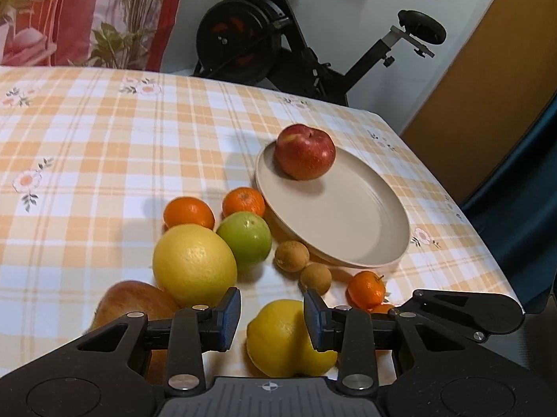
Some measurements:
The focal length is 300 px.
What is the distance between the red apple at (306, 151) and the cream plate at (348, 215), measured point to point?

9.1 centimeters.

From this photo, how wide is the red apple?

6.5 centimeters.

Which is closest to the camera between the red apple and the green fruit at (244, 231)?

The green fruit.

